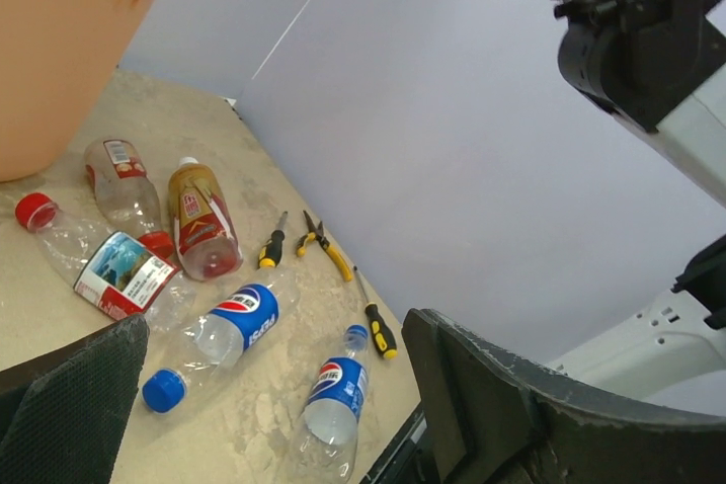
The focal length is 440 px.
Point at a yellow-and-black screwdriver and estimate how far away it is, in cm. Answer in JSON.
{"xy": [382, 334], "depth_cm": 65.9}
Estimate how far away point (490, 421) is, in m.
0.09
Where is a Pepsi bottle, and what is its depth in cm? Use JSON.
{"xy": [213, 341], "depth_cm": 38.6}
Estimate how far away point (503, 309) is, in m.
0.73
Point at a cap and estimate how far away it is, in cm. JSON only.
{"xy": [165, 390], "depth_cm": 33.6}
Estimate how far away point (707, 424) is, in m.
0.04
